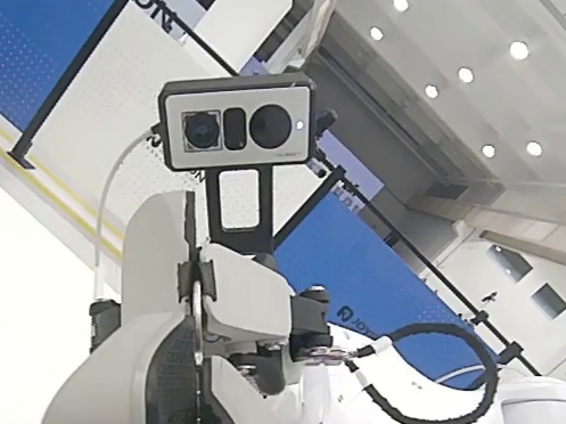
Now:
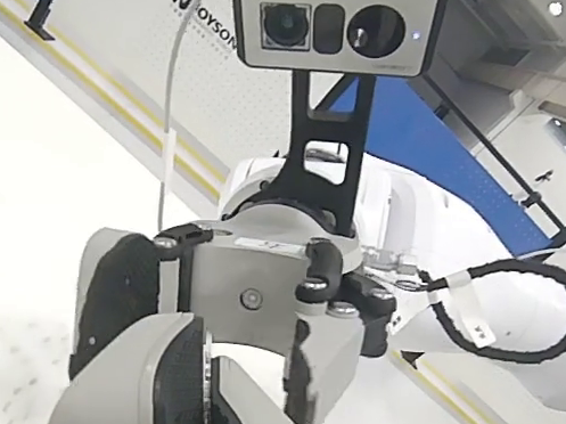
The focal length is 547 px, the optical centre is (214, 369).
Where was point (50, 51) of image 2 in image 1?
[30, 179]
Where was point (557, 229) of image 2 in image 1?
[503, 346]
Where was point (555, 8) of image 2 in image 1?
[488, 151]
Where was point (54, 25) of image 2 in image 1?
[35, 156]
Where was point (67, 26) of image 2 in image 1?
[47, 158]
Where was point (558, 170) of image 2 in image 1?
[501, 291]
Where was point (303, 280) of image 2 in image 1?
moved
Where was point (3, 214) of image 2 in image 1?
out of view
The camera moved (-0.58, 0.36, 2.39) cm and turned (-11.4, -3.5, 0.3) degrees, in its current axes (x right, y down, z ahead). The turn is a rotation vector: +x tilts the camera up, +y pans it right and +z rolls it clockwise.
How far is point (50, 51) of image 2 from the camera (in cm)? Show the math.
Match in image 1: (30, 179)
Lens distortion: too large to triangulate
Estimated depth ≈ 266.1 cm
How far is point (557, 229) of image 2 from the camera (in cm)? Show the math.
Match in image 1: (503, 346)
Lens distortion: too large to triangulate
Estimated depth ≈ 297.6 cm
